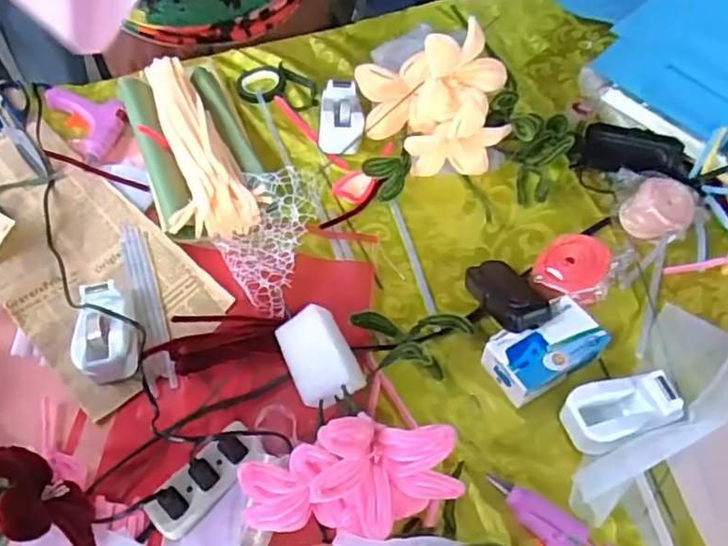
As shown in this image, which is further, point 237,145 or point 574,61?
point 574,61

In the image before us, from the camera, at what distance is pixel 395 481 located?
1.647 ft

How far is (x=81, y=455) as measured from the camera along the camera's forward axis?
22.97 inches

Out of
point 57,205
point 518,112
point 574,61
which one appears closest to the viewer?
point 57,205

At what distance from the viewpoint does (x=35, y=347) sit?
633 mm

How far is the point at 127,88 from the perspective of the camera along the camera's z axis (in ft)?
2.654

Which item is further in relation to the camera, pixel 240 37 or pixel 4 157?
pixel 240 37

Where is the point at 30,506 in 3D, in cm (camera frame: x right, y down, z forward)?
(-23.8, 16.7, 43.8)

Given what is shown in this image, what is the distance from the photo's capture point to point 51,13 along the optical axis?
0.567 metres

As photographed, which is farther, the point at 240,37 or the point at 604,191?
the point at 240,37

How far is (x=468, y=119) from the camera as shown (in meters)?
0.713

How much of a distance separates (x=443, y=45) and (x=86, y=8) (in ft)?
1.195

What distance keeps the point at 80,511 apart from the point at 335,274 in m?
0.342

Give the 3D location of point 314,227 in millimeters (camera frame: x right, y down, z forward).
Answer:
(-57, -52, 733)

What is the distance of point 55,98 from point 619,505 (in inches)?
31.05

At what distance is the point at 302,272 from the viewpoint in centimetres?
69.3

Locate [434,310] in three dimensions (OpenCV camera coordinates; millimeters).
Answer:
(76, 41, 692)

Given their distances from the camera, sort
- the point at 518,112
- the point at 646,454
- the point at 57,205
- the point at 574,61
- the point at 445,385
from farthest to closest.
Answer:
the point at 574,61 → the point at 518,112 → the point at 57,205 → the point at 445,385 → the point at 646,454

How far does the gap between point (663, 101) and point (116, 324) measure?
684mm

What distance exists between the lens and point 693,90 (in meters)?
0.819

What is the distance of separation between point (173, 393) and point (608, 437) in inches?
15.97

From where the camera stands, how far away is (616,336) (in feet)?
2.195

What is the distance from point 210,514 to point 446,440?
22.6 cm
